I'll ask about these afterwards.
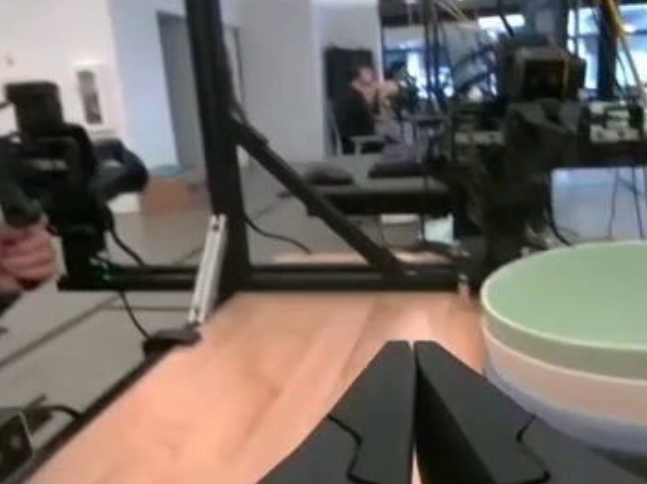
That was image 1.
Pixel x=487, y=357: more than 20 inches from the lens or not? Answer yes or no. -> No.
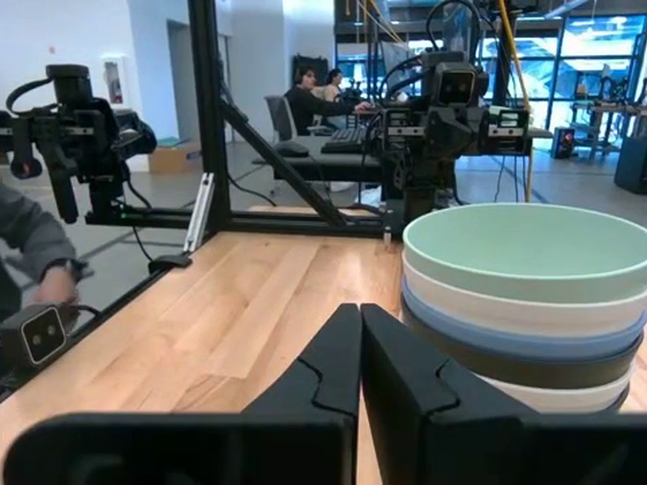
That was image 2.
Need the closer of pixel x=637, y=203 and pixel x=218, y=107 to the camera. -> Pixel x=218, y=107.
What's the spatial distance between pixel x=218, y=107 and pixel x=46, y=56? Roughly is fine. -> Approximately 218 inches.
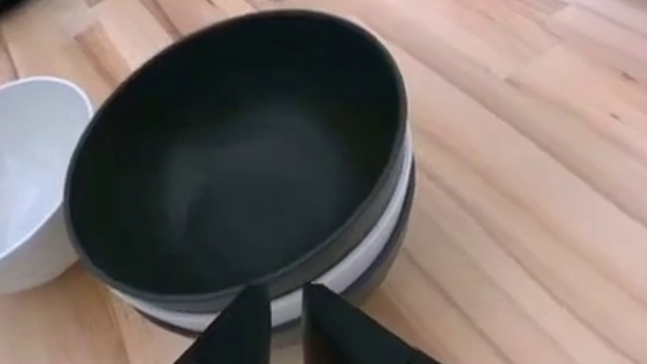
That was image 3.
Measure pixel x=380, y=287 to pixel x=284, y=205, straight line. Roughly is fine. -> Approximately 3 inches.
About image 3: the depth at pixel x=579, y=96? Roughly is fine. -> Approximately 13 inches.
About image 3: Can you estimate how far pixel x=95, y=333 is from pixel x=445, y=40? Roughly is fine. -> Approximately 12 inches.
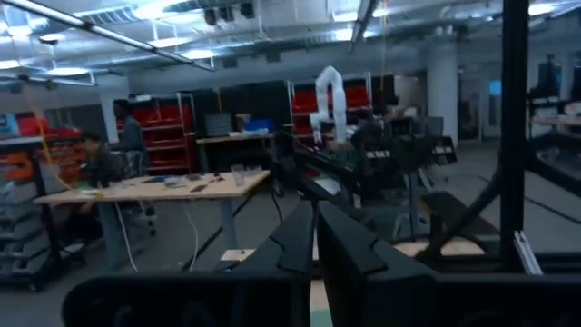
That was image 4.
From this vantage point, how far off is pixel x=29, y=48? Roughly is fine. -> Approximately 181 inches.
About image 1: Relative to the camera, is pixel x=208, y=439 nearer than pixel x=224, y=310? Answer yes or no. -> Yes.
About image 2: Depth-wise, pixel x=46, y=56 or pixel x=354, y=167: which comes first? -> Pixel x=354, y=167.
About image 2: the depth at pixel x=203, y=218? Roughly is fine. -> Approximately 29 inches.
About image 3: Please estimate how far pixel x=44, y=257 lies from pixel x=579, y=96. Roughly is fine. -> Approximately 12 inches.
